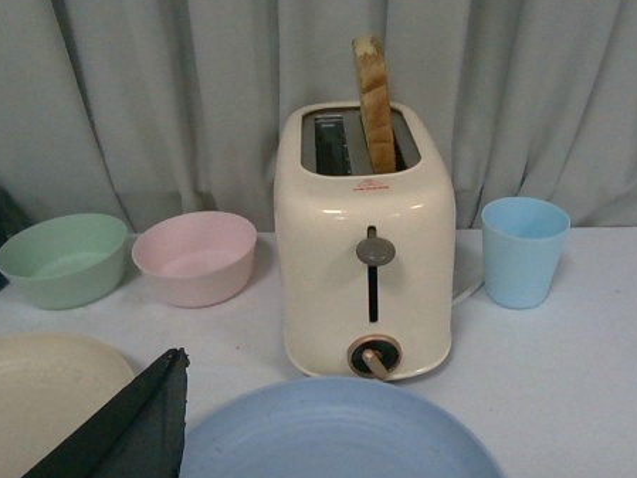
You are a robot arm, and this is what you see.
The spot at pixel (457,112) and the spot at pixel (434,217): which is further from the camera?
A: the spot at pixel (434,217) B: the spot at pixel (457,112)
B
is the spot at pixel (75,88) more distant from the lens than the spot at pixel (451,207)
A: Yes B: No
A
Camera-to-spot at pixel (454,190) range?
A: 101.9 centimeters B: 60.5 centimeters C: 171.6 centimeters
B
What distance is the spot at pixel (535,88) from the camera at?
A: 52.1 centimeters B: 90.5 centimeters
A
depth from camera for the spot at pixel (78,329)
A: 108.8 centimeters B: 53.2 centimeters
B
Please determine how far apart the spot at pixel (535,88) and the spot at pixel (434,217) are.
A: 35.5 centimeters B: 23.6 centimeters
B
